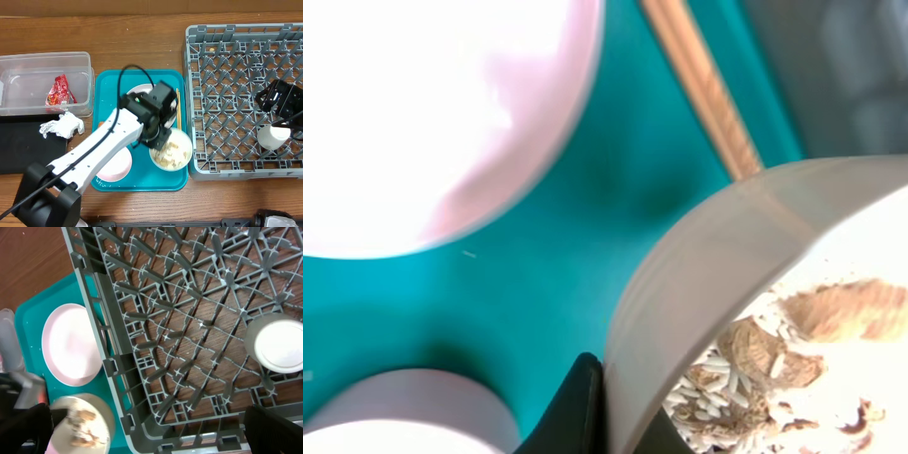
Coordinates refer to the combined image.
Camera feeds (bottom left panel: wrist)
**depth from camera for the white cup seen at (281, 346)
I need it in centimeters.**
About 21.1 centimeters.

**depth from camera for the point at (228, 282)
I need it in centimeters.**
About 31.5 centimeters.

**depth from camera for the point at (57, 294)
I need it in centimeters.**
About 48.9 centimeters.

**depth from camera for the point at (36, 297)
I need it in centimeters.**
About 50.0 centimeters.

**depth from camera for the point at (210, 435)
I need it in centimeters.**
About 30.4 centimeters.

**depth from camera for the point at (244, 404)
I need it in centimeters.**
About 33.5 centimeters.

